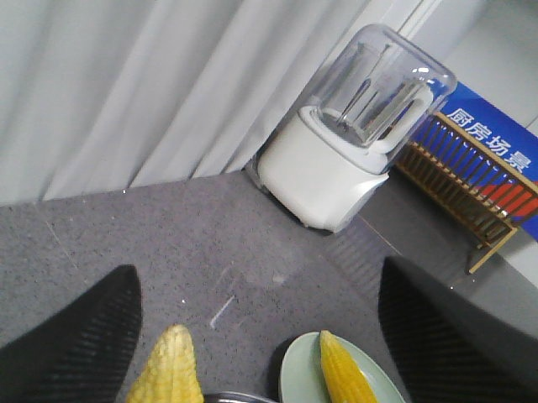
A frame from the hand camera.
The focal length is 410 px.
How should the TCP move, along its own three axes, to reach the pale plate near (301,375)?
Right: 53 millimetres; down: 320 millimetres; forward: 272 millimetres.

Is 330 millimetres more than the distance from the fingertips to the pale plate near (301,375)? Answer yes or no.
No.

